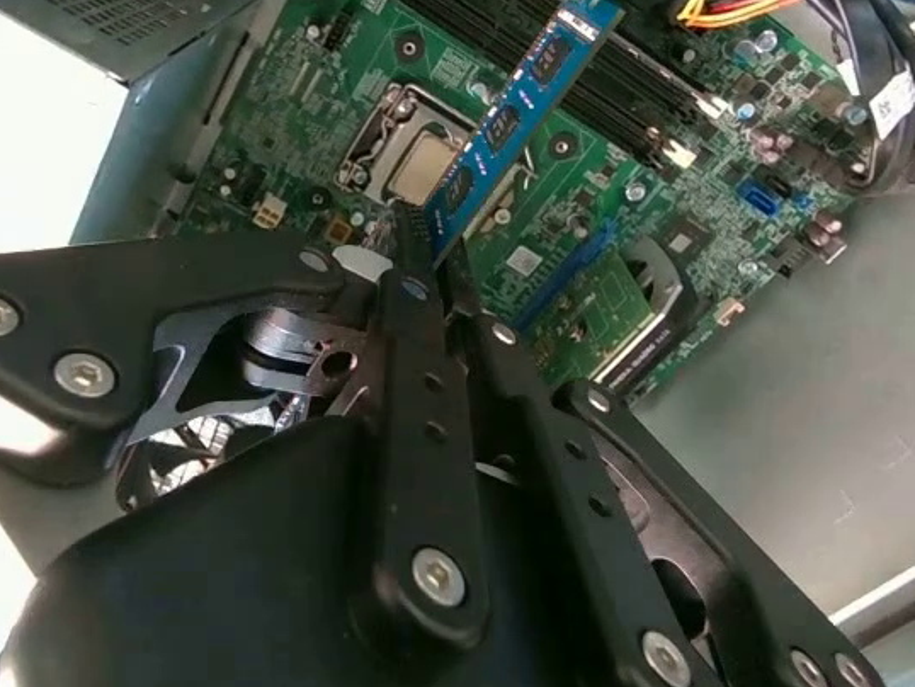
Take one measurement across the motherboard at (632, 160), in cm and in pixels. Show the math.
Actual size ≈ 25.0 cm
Edge pixels: (279, 15), (842, 247)
Size in the image = sqrt((842 - 279)^2 + (247 - 15)^2) = 609 px
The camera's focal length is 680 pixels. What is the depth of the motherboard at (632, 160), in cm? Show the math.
Distance = focal length * actual size / size in the image = 680 * 25.0 / 609 = 27.9 cm
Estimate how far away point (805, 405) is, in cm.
26.4
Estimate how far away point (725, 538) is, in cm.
9.9
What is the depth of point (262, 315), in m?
0.111
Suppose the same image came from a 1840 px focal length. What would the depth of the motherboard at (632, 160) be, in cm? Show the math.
Distance = focal length * actual size / size in the image = 1840 * 25.0 / 609 = 75.5 cm
